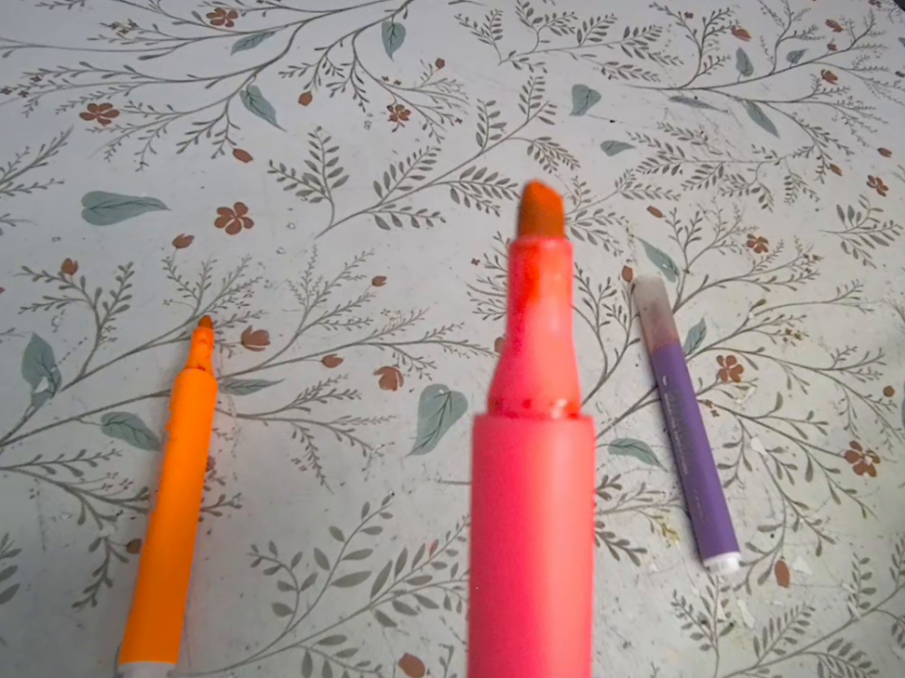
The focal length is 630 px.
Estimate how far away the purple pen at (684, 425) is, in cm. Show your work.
Actual size ≈ 13.5 cm
Edge pixels: (643, 275), (724, 571)
Size in pixels = sqrt((724 - 643)^2 + (571 - 275)^2) = 307 px
Depth = focal length * actual size / size in pixels = 630 * 13.5 / 307 = 27.7 cm
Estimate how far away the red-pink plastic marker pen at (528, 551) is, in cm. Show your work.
Actual size ≈ 1.4 cm
Edge pixels: (470, 551), (593, 552)
Size in pixels = sqrt((593 - 470)^2 + (552 - 551)^2) = 123 px
Depth = focal length * actual size / size in pixels = 630 * 1.4 / 123 = 7.2 cm
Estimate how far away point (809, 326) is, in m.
0.342
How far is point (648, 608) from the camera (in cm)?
24.5
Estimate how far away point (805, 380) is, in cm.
32.3
